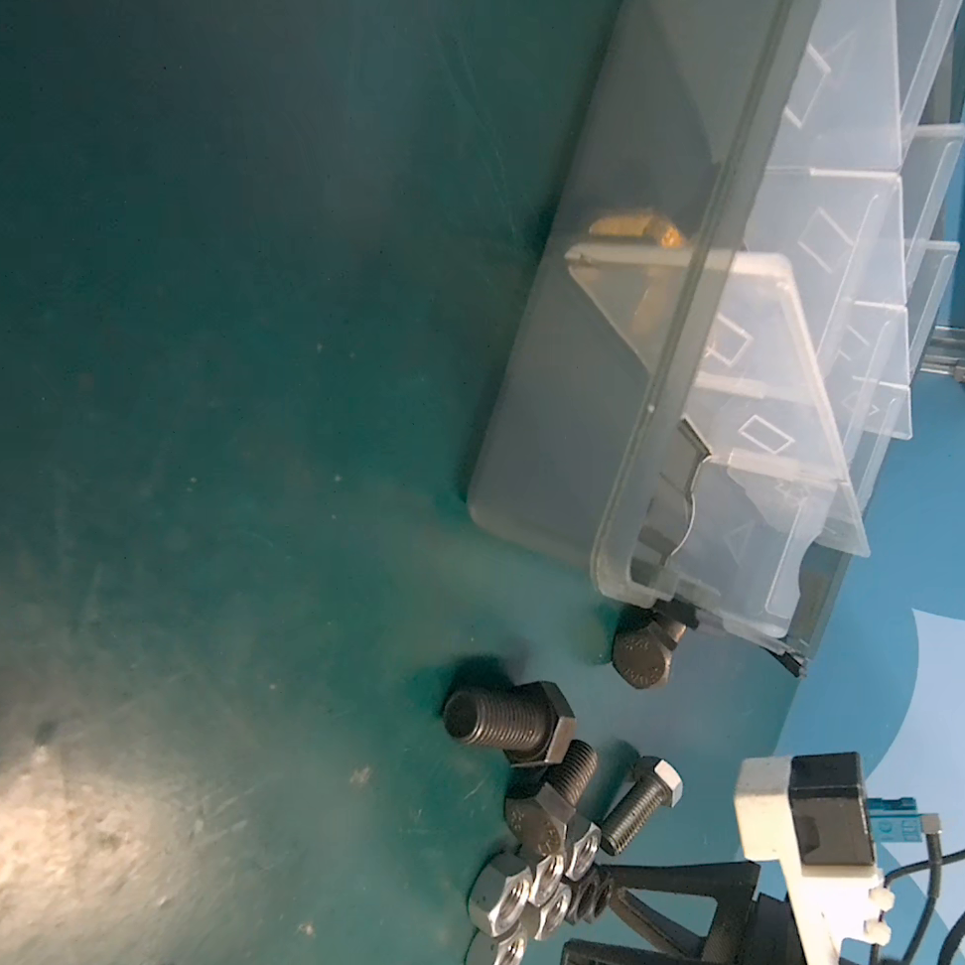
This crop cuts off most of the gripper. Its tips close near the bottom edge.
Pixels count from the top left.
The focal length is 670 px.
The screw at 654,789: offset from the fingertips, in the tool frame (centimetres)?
6 cm right / 15 cm down / 19 cm forward.
